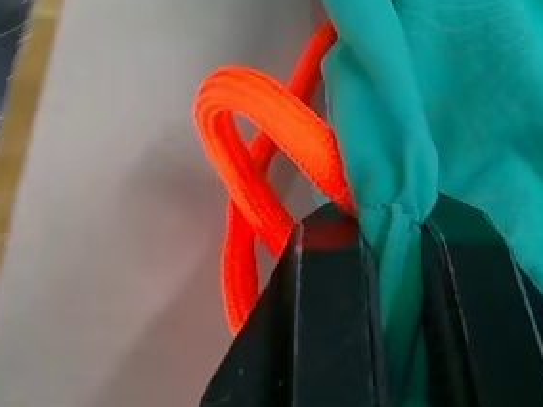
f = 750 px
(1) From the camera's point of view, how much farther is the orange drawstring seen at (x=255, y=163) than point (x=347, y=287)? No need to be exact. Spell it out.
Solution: Twenty-three millimetres
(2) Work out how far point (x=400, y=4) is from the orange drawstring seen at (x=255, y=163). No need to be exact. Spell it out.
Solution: Twenty-nine millimetres
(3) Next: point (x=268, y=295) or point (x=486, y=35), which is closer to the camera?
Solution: Point (x=268, y=295)
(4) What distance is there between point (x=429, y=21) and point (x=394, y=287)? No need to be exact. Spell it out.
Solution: Thirty-nine millimetres
